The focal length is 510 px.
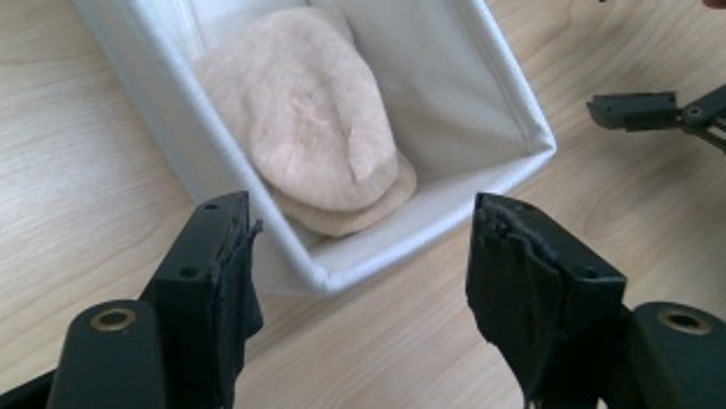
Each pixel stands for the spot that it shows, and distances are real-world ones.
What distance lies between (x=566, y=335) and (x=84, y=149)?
0.206m

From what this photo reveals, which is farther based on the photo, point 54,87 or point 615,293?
point 54,87

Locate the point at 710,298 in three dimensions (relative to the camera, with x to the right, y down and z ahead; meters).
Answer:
(0.234, 0.064, 0.363)

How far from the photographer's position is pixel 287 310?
0.237 meters

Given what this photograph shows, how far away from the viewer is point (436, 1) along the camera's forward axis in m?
0.192

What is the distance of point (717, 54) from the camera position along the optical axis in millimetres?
405

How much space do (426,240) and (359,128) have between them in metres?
0.062

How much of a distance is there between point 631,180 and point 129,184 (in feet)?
1.009

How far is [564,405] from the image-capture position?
0.082m

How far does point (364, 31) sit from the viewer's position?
23.3 cm

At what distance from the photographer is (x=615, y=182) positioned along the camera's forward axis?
34.1 cm

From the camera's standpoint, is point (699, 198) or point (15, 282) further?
point (699, 198)

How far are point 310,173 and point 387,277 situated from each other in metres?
0.086

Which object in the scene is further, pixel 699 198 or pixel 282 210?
pixel 699 198

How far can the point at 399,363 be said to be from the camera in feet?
0.847

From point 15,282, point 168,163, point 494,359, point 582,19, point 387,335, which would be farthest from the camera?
point 582,19

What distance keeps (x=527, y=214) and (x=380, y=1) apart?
0.483 feet

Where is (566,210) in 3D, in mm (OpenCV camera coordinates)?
(122, 4, 320)

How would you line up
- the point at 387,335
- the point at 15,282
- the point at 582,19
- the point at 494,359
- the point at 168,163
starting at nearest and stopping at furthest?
the point at 15,282 → the point at 168,163 → the point at 387,335 → the point at 494,359 → the point at 582,19

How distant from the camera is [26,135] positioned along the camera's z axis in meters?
0.201

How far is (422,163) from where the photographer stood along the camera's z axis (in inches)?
9.54

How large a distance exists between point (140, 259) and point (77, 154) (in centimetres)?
5.3

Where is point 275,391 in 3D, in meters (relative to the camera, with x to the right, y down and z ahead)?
(-0.041, 0.088, 0.230)
